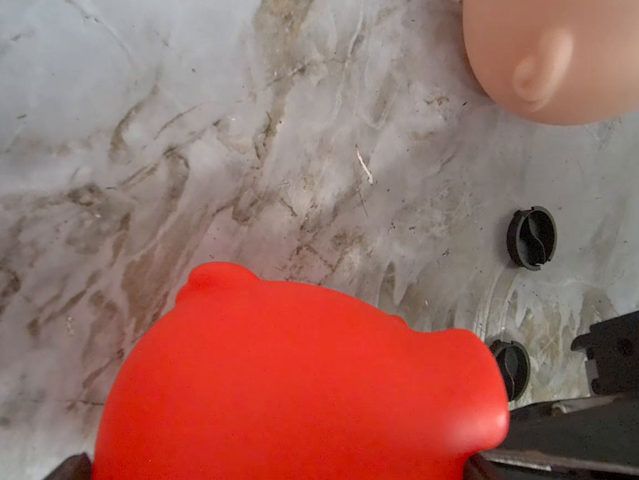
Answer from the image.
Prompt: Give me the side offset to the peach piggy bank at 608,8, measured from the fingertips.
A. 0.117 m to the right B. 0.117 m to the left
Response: A

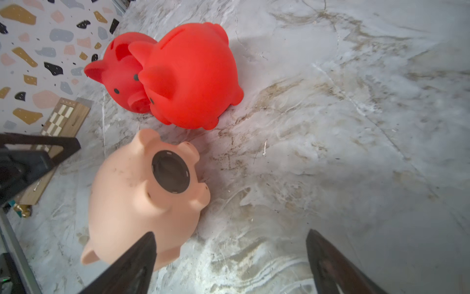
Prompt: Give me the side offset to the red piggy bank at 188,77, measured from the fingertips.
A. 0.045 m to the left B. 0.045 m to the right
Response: A

